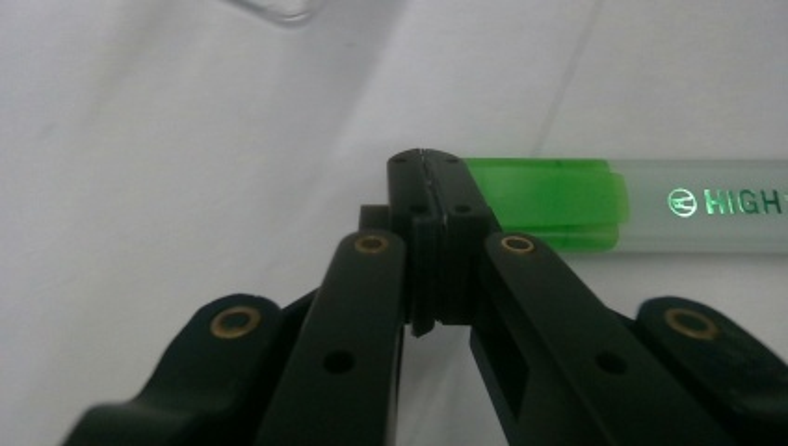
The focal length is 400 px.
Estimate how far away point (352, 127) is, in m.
0.115
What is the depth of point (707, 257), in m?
0.113
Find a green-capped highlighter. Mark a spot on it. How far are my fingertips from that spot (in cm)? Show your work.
Where the fingertips would meet: pixel (412, 205), depth ≈ 10.8 cm
Green-capped highlighter: pixel (595, 205), depth ≈ 10.2 cm
Forward = object depth − fingertip depth = 10.2 − 10.8 = -0.6 cm
Right of the fingertips ≈ 4.6 cm
Down from the fingertips ≈ 0.0 cm
Distance = √(forward² + right² + down²) = √((-0.6)² + 4.6² + 0.0²) = 4.6 cm
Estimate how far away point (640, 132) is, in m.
0.118
